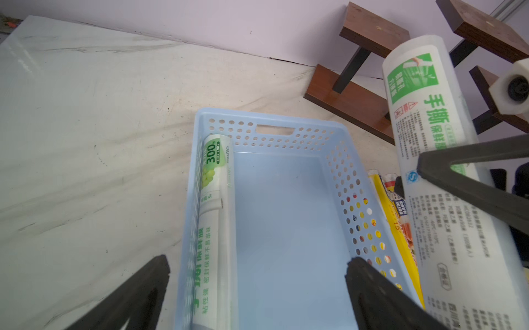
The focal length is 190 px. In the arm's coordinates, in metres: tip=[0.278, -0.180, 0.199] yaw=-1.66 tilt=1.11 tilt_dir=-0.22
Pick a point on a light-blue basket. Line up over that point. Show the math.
Light-blue basket: at (302, 234)
Going straight down, the gripper lands at: (229, 287)
Offset right in the picture: about 0.113 m
Offset up in the picture: about 0.070 m
Picture right, in the arm's axes = (cos(yaw), sin(yaw)) = (cos(-1.66), sin(-1.66)) = (-0.089, -0.996)
Picture up, in the arm's axes = (-sin(yaw), cos(yaw)) = (0.996, -0.089)
Move = offset right * picture right + offset up * picture up = 0.113 * (-0.089, -0.996) + 0.070 * (0.996, -0.089) = (0.060, -0.119) m
New position = tip + move = (0.278, -0.180) + (0.060, -0.119) = (0.338, -0.299) m
Length of the move = sqrt(0.060^2 + (-0.119)^2) = 0.133 m
Lined up to begin with (within 0.02 m)? 0.133 >= 0.02, so no
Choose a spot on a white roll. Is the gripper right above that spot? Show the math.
White roll: at (472, 278)
Going straight down, the gripper lands at: (229, 287)
Offset right in the picture: about 0.124 m
Offset up in the picture: about -0.004 m
Picture right, in the arm's axes = (cos(yaw), sin(yaw)) = (cos(-1.66), sin(-1.66)) = (-0.089, -0.996)
Picture up, in the arm's axes = (-sin(yaw), cos(yaw)) = (0.996, -0.089)
Move = offset right * picture right + offset up * picture up = 0.124 * (-0.089, -0.996) + (-0.004) * (0.996, -0.089) = (-0.015, -0.123) m
New position = tip + move = (0.278, -0.180) + (-0.015, -0.123) = (0.263, -0.303) m
Length of the move = sqrt((-0.015)^2 + (-0.123)^2) = 0.124 m
Lined up (within 0.02 m)? 0.124 >= 0.02, so no
